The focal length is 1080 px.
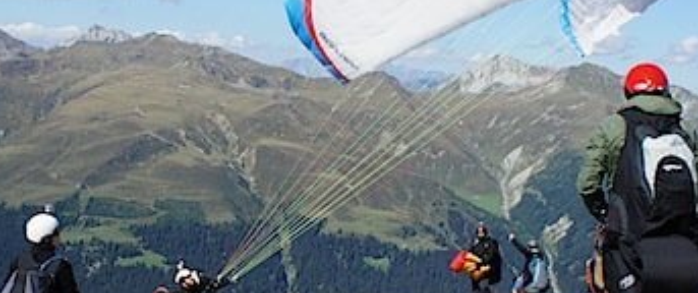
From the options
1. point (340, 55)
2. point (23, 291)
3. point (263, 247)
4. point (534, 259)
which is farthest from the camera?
point (534, 259)

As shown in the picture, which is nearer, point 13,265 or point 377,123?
point 13,265

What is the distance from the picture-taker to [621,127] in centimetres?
1010

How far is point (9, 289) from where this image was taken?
12.5m

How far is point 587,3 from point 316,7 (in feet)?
20.2

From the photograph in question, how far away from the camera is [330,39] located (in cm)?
1886

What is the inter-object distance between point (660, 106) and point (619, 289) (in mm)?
1735

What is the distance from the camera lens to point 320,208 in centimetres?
2271

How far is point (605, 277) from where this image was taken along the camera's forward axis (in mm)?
10342

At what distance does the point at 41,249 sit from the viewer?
12561 millimetres

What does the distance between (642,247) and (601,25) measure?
12904 millimetres

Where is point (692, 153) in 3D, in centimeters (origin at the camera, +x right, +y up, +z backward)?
(310, -6, -984)

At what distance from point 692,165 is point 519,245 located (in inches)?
851

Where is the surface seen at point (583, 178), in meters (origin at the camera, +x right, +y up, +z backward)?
(2.22, -0.30, -10.33)

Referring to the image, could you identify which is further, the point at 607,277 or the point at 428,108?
the point at 428,108

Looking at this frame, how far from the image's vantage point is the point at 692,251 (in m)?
9.62

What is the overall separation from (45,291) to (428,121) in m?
11.8

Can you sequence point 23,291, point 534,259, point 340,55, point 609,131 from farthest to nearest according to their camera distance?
point 534,259, point 340,55, point 23,291, point 609,131

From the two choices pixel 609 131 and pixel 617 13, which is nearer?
pixel 609 131

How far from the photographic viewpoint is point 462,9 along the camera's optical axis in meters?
17.3

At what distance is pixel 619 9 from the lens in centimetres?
2156

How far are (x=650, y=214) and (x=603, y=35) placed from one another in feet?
41.1

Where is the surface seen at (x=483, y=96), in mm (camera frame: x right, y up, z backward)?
(2849, 1062, -22989)
